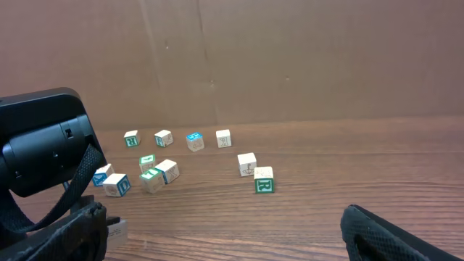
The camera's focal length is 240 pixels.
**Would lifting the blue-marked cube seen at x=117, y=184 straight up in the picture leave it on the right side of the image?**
no

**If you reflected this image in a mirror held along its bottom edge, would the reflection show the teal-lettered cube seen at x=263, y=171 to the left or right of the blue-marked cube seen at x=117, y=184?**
right

